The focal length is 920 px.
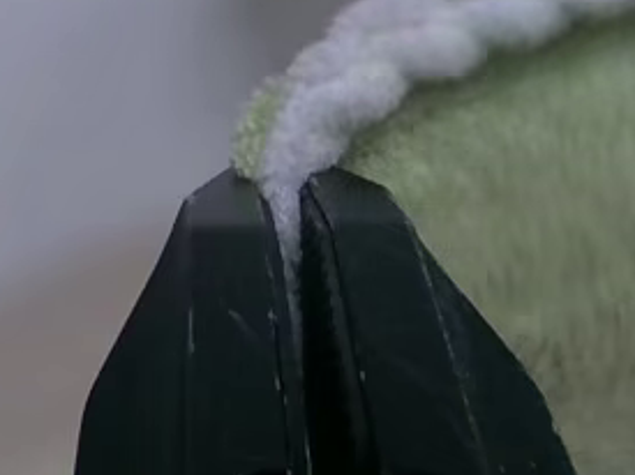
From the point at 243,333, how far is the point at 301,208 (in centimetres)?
2.1

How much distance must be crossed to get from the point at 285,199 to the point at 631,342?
43 mm

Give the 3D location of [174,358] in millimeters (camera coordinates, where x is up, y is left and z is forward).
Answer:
(-9, 11, 68)

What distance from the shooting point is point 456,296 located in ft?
0.254

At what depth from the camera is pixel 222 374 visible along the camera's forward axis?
0.067 m

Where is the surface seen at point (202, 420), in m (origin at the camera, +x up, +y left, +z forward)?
(-0.012, 0.008, 0.064)

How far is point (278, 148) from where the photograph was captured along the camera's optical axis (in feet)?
0.301

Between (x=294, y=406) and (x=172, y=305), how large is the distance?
0.042 ft

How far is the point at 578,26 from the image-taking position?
101mm

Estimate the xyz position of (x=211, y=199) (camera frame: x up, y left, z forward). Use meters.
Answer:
(0.004, 0.010, 0.086)

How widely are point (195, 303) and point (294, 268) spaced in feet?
0.050

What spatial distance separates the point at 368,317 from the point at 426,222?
2.8 cm

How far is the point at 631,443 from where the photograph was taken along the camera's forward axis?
10.7cm

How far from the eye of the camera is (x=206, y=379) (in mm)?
66

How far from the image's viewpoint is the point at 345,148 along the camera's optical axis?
0.094 metres

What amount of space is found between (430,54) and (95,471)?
0.053 m

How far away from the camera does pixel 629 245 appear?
106mm

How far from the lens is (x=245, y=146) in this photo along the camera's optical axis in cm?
9.3
